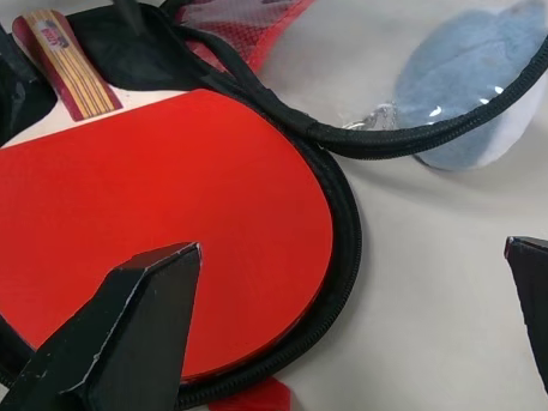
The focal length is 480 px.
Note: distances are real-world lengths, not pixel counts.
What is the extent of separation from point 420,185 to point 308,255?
8.8 cm

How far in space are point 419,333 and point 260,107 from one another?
145 mm

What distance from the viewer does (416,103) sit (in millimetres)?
219

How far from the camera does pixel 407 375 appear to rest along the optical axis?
18.5 cm

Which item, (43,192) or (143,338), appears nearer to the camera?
(143,338)

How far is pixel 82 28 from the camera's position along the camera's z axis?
0.298m

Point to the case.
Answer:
[341,245]

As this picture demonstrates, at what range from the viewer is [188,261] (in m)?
0.096

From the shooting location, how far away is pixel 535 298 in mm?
86

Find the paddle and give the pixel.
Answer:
(149, 219)

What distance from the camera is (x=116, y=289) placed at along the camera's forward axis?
0.239 feet

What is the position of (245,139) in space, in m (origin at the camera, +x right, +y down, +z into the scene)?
(-0.014, -0.034, 0.244)

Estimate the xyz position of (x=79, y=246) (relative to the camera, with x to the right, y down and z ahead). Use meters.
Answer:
(-0.080, 0.017, 0.199)

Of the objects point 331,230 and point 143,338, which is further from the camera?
point 331,230

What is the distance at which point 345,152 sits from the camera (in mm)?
231

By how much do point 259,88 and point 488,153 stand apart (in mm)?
127

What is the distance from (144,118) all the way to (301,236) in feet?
0.350

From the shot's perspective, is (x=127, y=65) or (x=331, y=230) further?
(x=127, y=65)

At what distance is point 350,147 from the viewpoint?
0.226 m
